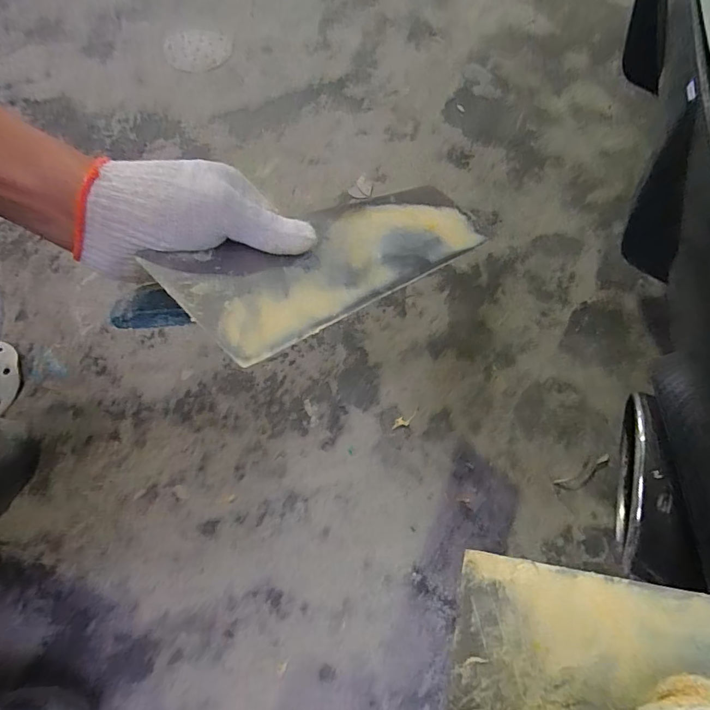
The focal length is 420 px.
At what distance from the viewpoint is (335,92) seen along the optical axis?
877mm

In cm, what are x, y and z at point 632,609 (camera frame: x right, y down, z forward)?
(11.3, 10.4, 17.3)

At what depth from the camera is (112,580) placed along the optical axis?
0.519 metres

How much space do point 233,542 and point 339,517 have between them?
0.450 ft

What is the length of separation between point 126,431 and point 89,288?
0.805 feet

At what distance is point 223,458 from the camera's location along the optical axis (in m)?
0.572

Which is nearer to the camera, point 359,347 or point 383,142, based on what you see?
point 359,347

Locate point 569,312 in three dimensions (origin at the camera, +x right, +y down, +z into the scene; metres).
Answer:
(0.338, -0.067, 0.668)

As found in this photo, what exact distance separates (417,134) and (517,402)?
0.550 m

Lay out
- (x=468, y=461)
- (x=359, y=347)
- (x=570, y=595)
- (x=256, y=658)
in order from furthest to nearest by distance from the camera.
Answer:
(x=359, y=347), (x=468, y=461), (x=256, y=658), (x=570, y=595)

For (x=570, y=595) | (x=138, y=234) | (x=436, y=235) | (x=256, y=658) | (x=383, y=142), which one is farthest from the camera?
(x=383, y=142)

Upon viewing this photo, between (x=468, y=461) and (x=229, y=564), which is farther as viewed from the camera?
(x=468, y=461)

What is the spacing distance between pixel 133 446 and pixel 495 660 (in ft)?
1.720

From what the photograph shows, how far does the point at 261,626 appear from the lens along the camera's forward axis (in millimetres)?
500

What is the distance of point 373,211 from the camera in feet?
1.242

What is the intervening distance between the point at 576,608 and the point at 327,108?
3.024 ft

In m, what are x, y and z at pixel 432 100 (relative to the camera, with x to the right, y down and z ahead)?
(0.158, -0.518, 0.862)

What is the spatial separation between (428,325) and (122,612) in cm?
55.0

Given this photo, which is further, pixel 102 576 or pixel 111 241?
pixel 102 576

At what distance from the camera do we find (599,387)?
0.624m

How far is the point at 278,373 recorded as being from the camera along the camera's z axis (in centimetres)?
62.2

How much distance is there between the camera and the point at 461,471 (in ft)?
1.896

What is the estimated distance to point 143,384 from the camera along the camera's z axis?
0.616 meters
